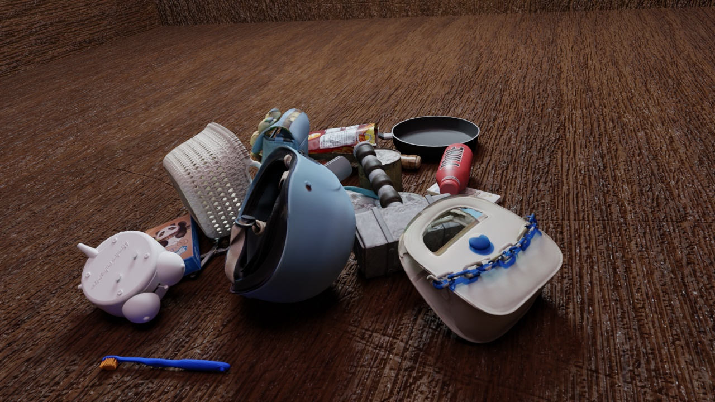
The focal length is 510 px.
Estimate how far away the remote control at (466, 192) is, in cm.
99.9
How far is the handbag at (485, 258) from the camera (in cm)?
70.4
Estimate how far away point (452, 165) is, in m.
0.971
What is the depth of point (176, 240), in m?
0.872
